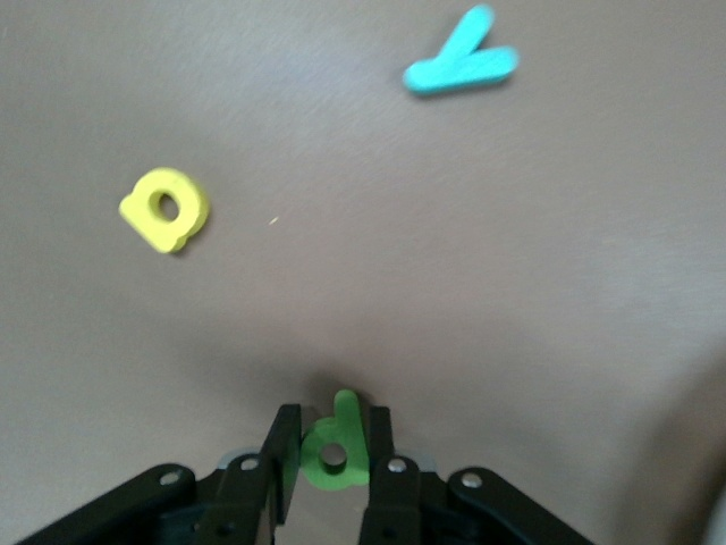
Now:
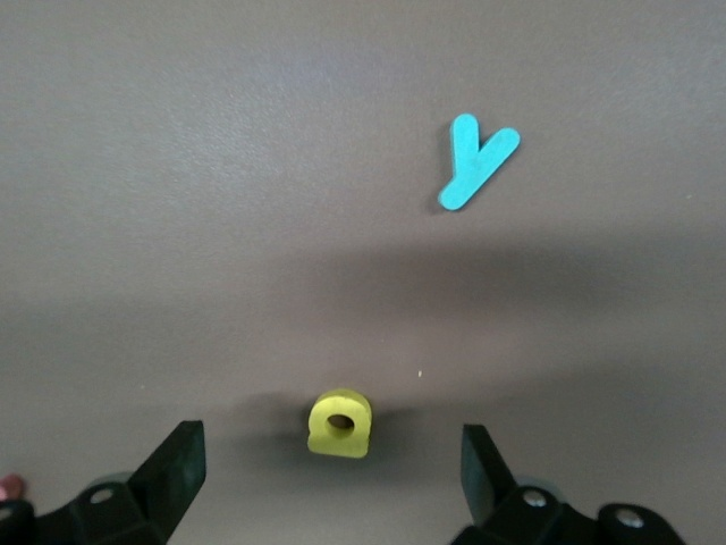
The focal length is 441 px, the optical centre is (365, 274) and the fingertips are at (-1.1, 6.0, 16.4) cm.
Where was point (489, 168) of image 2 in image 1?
[466, 74]
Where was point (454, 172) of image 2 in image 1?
[436, 55]
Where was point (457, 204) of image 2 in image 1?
[417, 86]
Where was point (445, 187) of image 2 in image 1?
[417, 63]
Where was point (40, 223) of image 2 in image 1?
out of view
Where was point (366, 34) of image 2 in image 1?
out of view
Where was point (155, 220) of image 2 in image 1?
out of view
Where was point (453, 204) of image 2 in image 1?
[414, 81]
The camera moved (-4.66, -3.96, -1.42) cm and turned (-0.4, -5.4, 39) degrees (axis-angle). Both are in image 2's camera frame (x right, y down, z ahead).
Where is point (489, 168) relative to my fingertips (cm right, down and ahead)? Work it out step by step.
In image 1: (466, 74)
Lens distortion: small
With the camera's turn undone = (466, 74) rotated by (0.4, 5.4, -39) degrees = (355, 35)
Shift in x = 355 − 489 = -134 px
Pixels from centre = 355 − 365 = -10 px
Depth = (focal length × move right − pixels from centre × move ahead) / shift = (441 × (-4.66) − (-10) × (-1.42)) / (-134) = (-2055.06 − 14.2) / (-134) = -2069.26 / (-134) = 15.4 cm
Right of the camera = (x − centre x) × depth / focal length = (489 − 365) × 15.4 / 441 = 4.3 cm
Down from the camera = (y − centre y) × depth / focal length = (168 − 274) × 15.4 / 441 = -3.7 cm
From the fingertips = (right, down, depth) − fingertips = (4.3, -3.7, 15.4) − (-1.1, 6.0, 16.4) = (5.4, -9.7, -1.0) cm
Between the fingers? no
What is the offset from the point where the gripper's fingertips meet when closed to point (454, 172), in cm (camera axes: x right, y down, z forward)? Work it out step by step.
In image 1: (436, 55)
Lens distortion: small
With the camera's turn undone = (436, 55) rotated by (0.4, 5.4, -39) degrees = (319, 41)
Shift in x = 319 − 454 = -135 px
Pixels from centre = 319 − 365 = -46 px
Depth = (focal length × move right − pixels from centre × move ahead) / shift = (441 × (-4.66) − (-46) × (-1.42)) / (-135) = (-2055.06 − 65.32) / (-135) = -2120.38 / (-135) = 15.7 cm
Right of the camera = (x − centre x) × depth / focal length = (454 − 365) × 15.7 / 441 = 3.2 cm
Down from the camera = (y − centre y) × depth / focal length = (172 − 274) × 15.7 / 441 = -3.6 cm
From the fingertips = (right, down, depth) − fingertips = (3.2, -3.6, 15.7) − (-1.1, 6.0, 16.4) = (4.3, -9.6, -0.7) cm
Between the fingers? no
